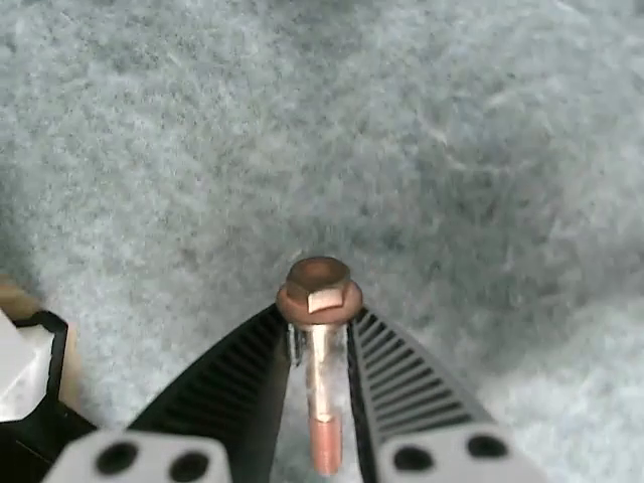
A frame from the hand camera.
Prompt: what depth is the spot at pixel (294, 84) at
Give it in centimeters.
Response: 18.9 cm

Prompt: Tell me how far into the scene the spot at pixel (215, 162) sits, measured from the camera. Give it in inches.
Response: 8.0 in

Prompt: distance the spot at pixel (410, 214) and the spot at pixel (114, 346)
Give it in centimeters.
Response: 17.3 cm

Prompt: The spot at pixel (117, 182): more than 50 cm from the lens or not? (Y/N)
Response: N

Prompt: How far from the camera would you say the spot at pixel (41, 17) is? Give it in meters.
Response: 0.179 m

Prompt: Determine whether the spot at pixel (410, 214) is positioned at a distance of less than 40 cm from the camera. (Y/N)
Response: Y

